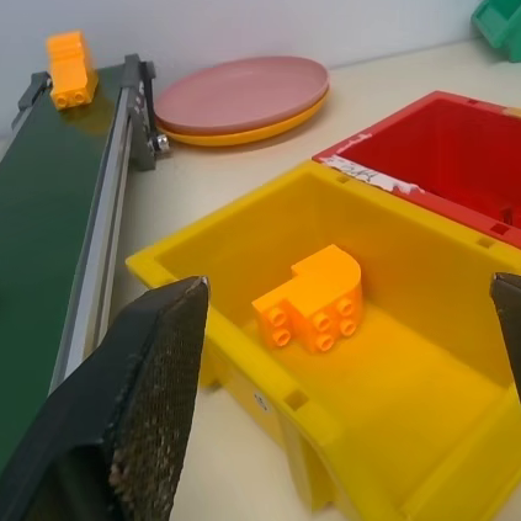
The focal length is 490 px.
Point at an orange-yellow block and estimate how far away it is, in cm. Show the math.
Position in the image: (315, 307)
Edge pixels: (264, 336), (360, 276)
Span in pixels = √((360 - 264)² + (336 - 276)²) = 113 px
Actual span ≈ 6.4 cm
Distance = focal length · actual span / span in pixels = 490 · 6.4 / 113 = 27.8 cm
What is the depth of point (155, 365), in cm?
7.0
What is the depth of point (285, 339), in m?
0.28
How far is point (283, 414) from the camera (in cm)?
16.1
